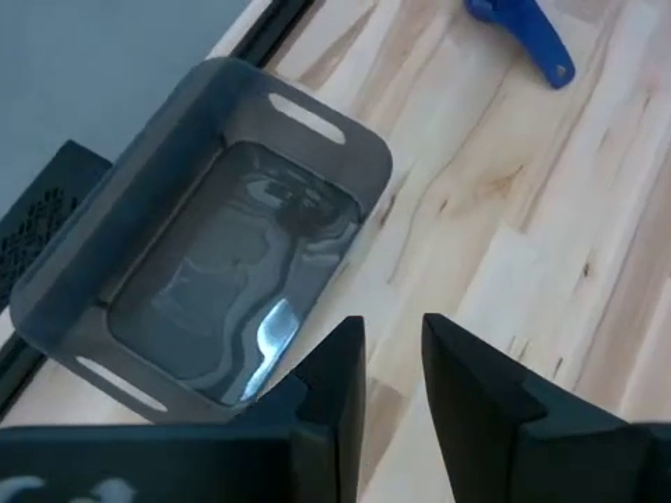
(1) I'd like to know the distance between the surface at (635,185) and the surface at (386,73).
Solution: approximately 228mm
(2) The surface at (133,370) or the surface at (523,66): which one is farther away from the camera?
Solution: the surface at (523,66)
(3) Taking depth into account, what's the distance between the surface at (88,73) and the surface at (498,27)?
Solution: approximately 1206mm
(4) Compare the surface at (88,73) with the surface at (498,27): which one is closer to the camera?
Solution: the surface at (498,27)
